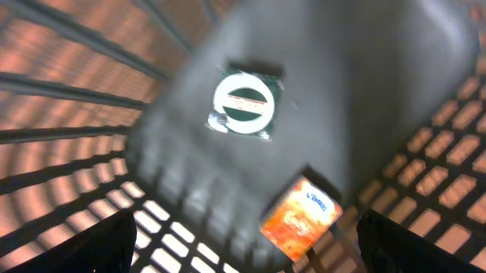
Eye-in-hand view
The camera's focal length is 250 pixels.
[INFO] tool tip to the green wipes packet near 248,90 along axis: 17 centimeters
